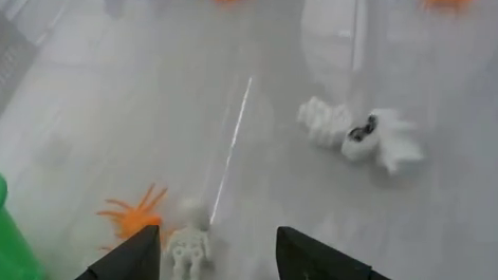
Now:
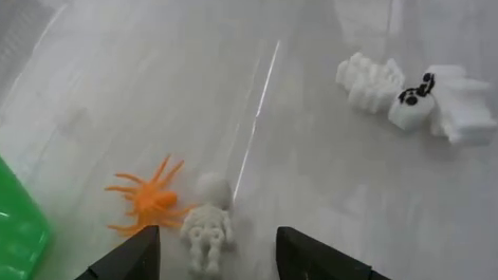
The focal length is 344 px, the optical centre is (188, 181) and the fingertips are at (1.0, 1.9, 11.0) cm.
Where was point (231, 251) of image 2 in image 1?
[209, 268]
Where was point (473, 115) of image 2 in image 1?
[404, 151]
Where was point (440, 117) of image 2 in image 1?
[381, 152]
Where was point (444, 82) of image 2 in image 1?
[384, 123]
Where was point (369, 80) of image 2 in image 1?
[324, 121]
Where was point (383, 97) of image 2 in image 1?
[336, 135]
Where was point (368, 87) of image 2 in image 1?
[324, 126]
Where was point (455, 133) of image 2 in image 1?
[392, 165]
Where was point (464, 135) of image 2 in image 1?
[400, 167]
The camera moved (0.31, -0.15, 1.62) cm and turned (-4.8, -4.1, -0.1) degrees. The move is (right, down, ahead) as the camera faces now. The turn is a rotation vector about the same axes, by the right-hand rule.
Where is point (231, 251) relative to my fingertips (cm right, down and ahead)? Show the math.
Same point in image 1: (209, 268)
Lens distortion: small
Corrected for the turn = (209, 268) rotated by (4.8, 4.1, 0.1) degrees = (233, 238)
Shift in y = 238 - 251 = -13 px
Pixels from centre = 238 - 181 = 57 px
Depth = (focal length * move down - pixels from centre * move ahead) / shift = (344 * (-0.15) - 57 * 1.62) / (-13) = (-51.6 - 92.34) / (-13) = -143.94 / (-13) = 11.1 cm
Right of the camera = (x - centre x) * depth / focal length = (231 - 188) * 11.1 / 344 = 1.4 cm
Down from the camera = (y - centre y) * depth / focal length = (251 - 181) * 11.1 / 344 = 2.3 cm
Offset = (right, down, depth) - fingertips = (1.4, 2.3, 11.1) - (1.0, 1.9, 11.0) = (0.4, 0.4, 0.1) cm
Is that point where the fingertips would close? yes
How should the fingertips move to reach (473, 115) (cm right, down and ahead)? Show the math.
Same point in image 1: (404, 151)
Lens distortion: small
Corrected for the turn = (404, 151) rotated by (4.8, 4.1, 0.1) degrees = (443, 120)
Shift in x = 443 - 473 = -30 px
Pixels from centre = 443 - 188 = 255 px
Depth = (focal length * move right - pixels from centre * move ahead) / shift = (344 * 0.31 - 255 * 1.62) / (-30) = (106.64 - 413.1) / (-30) = -306.46 / (-30) = 10.2 cm
Right of the camera ~ 8.6 cm
Down from the camera ~ -2.0 cm
Offset = (right, down, depth) - fingertips = (8.6, -2.0, 10.2) - (1.0, 1.9, 11.0) = (7.6, -3.9, -0.8) cm
Is that point where the fingertips would close? no
